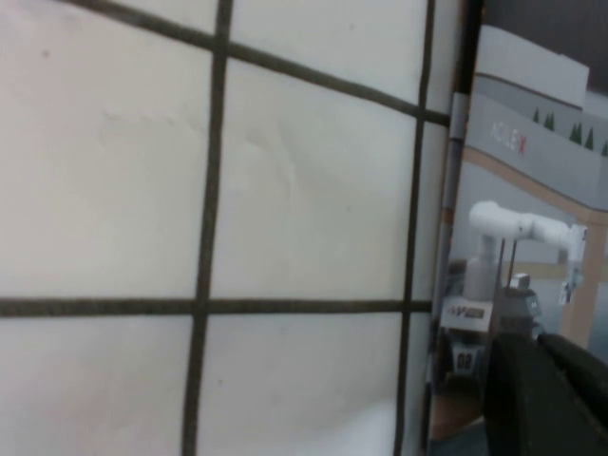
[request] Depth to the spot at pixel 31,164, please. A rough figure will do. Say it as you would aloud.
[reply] Twelve centimetres.
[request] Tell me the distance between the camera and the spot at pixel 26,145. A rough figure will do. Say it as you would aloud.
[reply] Twelve centimetres.
